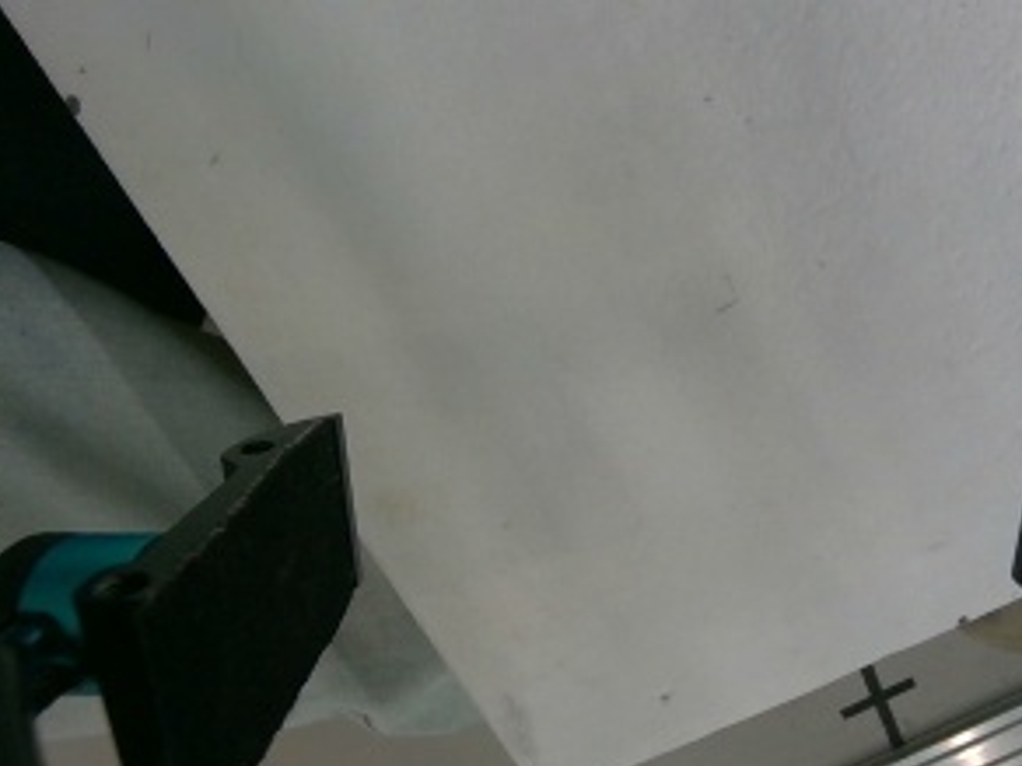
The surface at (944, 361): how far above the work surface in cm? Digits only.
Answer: 0.0
